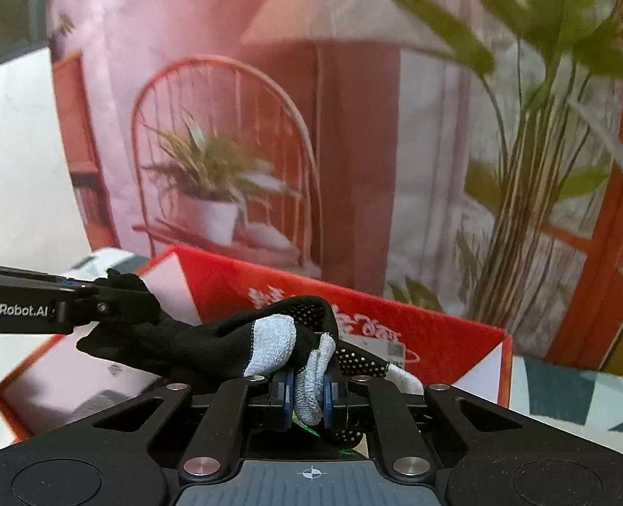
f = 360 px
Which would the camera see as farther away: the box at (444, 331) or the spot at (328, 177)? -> the spot at (328, 177)
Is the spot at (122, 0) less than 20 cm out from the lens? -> nope
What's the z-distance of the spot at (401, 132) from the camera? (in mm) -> 445 mm
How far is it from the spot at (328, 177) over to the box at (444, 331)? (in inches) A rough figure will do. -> 13 in
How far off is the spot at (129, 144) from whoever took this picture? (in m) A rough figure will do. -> 0.68 m
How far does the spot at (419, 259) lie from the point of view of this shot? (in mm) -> 525 mm
